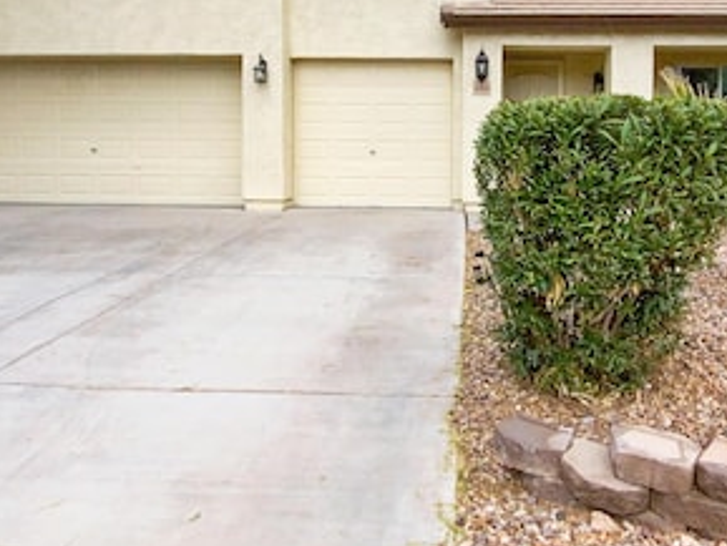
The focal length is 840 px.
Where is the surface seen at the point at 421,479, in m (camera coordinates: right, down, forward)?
(0.25, 0.83, 3.56)

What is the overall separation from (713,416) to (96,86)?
10790 millimetres

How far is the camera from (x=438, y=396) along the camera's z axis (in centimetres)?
447

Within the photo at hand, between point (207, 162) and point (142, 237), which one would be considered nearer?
point (142, 237)

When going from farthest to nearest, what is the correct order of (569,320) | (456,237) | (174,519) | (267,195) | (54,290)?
(267,195) → (456,237) → (54,290) → (569,320) → (174,519)

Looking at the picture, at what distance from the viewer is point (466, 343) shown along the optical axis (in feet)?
17.5

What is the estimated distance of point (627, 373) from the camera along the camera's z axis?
401 centimetres

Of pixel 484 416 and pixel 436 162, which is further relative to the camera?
pixel 436 162

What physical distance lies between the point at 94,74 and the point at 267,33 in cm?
283

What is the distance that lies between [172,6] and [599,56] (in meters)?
6.29

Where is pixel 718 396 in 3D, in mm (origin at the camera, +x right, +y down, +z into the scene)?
(1735, 594, 4074)

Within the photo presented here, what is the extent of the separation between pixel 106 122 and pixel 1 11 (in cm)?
211

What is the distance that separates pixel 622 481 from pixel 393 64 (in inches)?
371

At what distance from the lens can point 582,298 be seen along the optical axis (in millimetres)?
3817

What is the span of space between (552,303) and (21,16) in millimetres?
10676

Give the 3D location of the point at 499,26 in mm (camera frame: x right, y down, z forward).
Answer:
(1835, -3325, 10903)

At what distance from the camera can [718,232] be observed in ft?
12.5

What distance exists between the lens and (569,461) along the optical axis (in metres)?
3.30

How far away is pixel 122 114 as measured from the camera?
12.4 m

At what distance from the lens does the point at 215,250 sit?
872 cm

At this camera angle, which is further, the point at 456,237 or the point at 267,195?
the point at 267,195

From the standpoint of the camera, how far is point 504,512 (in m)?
3.31

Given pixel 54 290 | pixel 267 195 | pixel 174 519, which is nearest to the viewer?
pixel 174 519
